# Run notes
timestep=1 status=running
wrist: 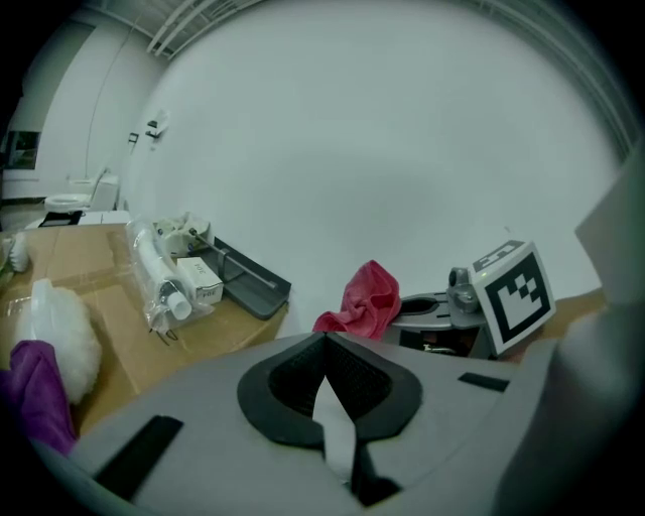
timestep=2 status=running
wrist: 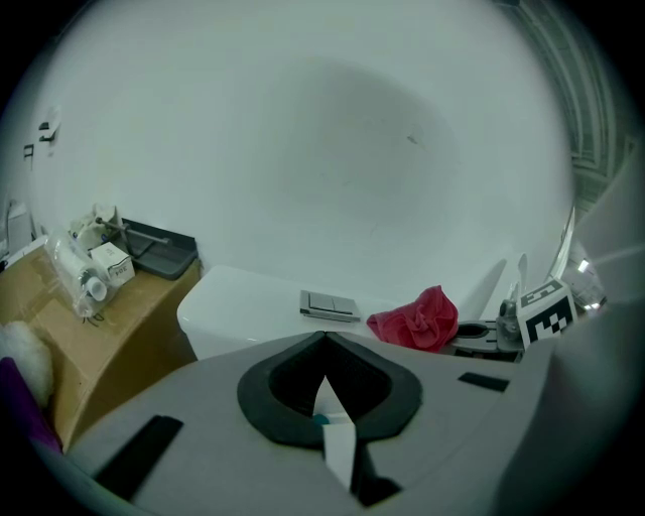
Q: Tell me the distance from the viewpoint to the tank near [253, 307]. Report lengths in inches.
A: 6.8 inches
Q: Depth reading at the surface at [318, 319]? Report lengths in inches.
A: 7.3 inches
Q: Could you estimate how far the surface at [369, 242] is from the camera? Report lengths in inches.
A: 13.3 inches
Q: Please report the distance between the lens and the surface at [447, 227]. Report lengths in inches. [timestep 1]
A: 9.9 inches
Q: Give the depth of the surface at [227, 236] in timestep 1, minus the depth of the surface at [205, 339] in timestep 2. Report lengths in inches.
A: 10.2 inches
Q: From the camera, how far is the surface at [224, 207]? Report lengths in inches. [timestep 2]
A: 10.8 inches
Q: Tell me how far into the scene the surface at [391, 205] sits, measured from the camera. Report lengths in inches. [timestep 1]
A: 11.0 inches
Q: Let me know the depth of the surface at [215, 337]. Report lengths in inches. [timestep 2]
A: 5.3 inches
